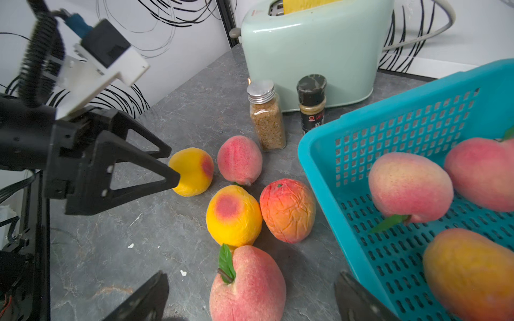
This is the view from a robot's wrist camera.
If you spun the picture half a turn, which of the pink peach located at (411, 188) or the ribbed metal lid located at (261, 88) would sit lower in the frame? The ribbed metal lid
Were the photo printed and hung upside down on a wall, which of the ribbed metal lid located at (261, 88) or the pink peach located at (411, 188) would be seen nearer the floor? The ribbed metal lid
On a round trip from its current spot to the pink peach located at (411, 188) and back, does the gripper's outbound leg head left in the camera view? No
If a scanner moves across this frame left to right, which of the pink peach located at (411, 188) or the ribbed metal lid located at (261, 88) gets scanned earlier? The ribbed metal lid
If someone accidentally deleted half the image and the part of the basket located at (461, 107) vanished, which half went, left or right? Right
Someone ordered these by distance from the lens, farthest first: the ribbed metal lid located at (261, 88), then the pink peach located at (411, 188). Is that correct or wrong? Correct
